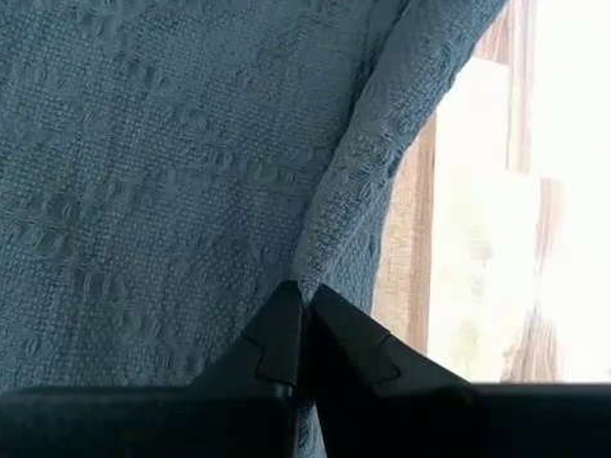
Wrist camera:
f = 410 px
As the crow flies, the surface at (125, 62) to the surface at (41, 337) is 4 inches.
distance from the surface at (12, 204) to the surface at (157, 139) is roughly 2 inches
When the surface at (517, 289) and the surface at (41, 337) are compared by distance to the camera, the closer is the surface at (41, 337).
Between the surface at (299, 99) and the surface at (157, 139), the one that comes first in depth is the surface at (157, 139).
The surface at (96, 23) appears at a camera distance of 5 inches.
In camera coordinates, the surface at (125, 62) has a depth of 5 inches.
Straight-line distance, the surface at (299, 99) to the surface at (96, 23): 3 inches.
